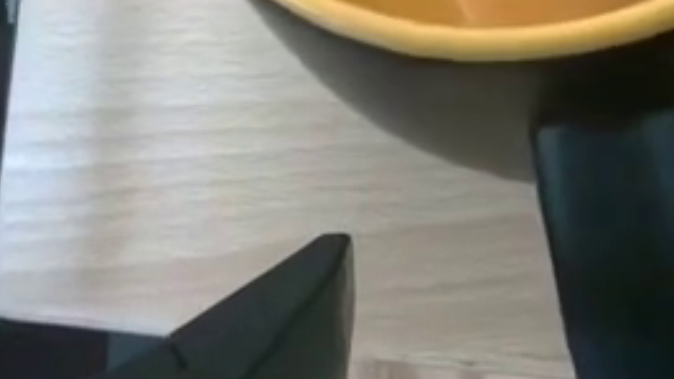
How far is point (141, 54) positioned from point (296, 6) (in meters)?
0.134

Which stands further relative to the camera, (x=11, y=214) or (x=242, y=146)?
(x=11, y=214)

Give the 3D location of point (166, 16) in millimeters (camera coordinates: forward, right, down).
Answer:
(210, -42, -43)

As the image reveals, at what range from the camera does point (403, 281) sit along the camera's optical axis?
18.6cm

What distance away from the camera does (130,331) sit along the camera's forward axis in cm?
21.2

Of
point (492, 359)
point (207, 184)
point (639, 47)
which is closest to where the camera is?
point (639, 47)

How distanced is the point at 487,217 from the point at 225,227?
62 millimetres

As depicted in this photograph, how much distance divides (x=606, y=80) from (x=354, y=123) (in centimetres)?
11.4

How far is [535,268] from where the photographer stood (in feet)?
0.590

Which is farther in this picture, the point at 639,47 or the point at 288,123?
the point at 288,123

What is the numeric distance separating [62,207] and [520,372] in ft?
0.396

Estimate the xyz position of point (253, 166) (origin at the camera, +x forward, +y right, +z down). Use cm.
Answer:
(20.0, -1.9, -0.6)

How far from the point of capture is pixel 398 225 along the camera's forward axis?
7.38 inches

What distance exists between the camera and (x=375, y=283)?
188mm

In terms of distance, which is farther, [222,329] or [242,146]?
[242,146]

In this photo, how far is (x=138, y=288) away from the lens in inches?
8.29

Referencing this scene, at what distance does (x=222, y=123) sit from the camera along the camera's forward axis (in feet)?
0.666

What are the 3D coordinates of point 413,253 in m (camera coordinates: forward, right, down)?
(0.186, 0.018, 0.014)

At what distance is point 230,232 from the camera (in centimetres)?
20.1

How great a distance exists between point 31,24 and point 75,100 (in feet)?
0.081

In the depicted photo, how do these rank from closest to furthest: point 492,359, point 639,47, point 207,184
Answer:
point 639,47 → point 492,359 → point 207,184

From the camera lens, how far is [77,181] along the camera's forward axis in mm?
218

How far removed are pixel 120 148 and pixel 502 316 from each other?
10.2 centimetres
